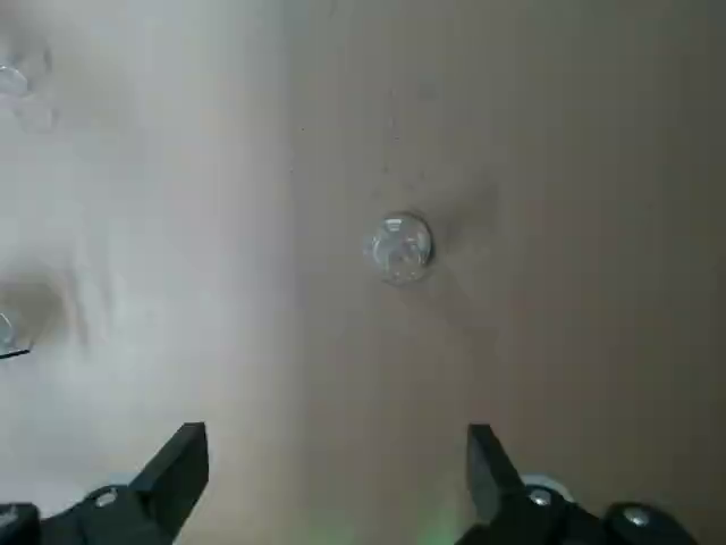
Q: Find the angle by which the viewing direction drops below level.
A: approximately 82°
